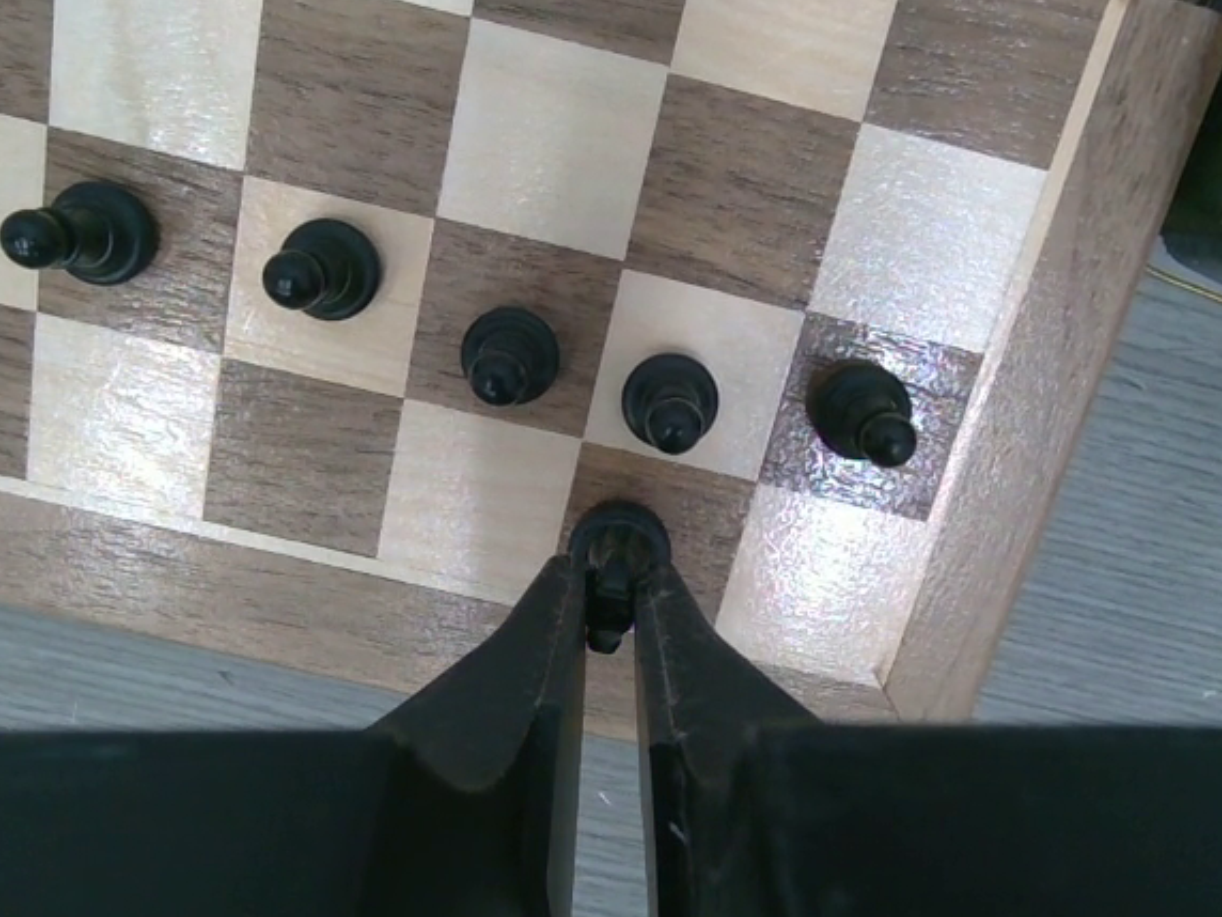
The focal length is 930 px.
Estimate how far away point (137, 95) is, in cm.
14.1
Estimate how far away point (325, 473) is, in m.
0.158
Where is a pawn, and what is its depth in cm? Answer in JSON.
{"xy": [86, 234], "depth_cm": 13.6}
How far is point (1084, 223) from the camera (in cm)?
14.6
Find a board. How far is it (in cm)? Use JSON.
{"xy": [785, 159], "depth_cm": 14.3}
